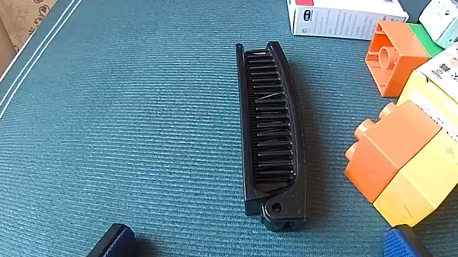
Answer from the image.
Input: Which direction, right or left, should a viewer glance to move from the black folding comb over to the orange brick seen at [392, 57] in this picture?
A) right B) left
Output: A)
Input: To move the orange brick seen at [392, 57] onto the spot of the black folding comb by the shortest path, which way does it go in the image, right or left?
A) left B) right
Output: A)
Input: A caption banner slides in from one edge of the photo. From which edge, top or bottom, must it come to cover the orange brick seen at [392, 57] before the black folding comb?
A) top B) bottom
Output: A)
